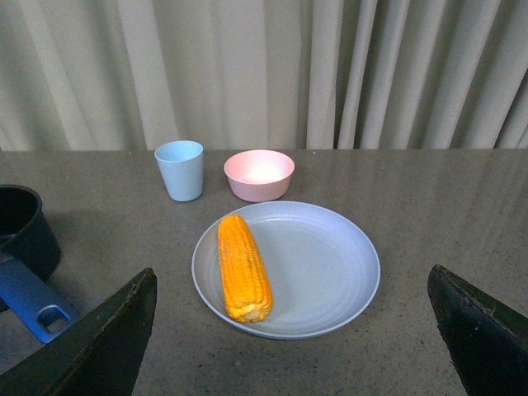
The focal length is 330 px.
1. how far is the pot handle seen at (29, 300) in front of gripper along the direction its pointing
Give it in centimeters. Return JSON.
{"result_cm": 11.6}
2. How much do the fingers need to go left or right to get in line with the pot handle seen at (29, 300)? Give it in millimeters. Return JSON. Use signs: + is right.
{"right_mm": -204}
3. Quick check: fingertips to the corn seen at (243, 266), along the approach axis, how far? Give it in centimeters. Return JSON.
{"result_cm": 20.1}
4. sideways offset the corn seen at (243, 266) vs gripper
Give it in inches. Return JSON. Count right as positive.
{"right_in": -1.2}
